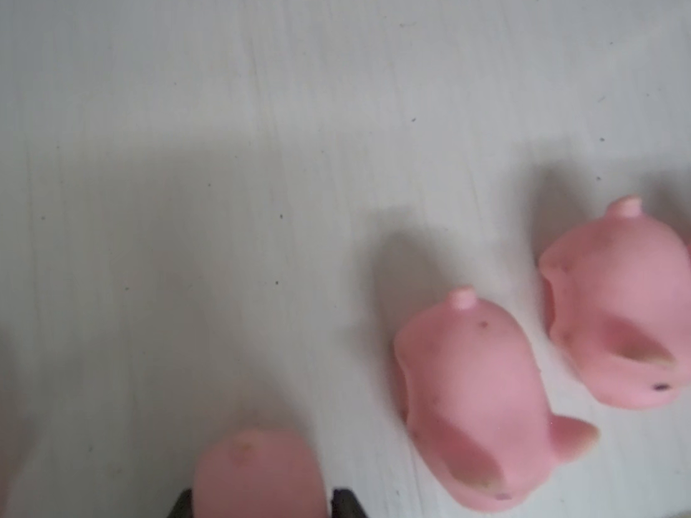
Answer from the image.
the point at (236, 356) camera range: 10.6 cm.
camera depth of the point at (194, 190): 10.6 cm.
camera-to-point at (10, 69) distance: 9.4 cm.
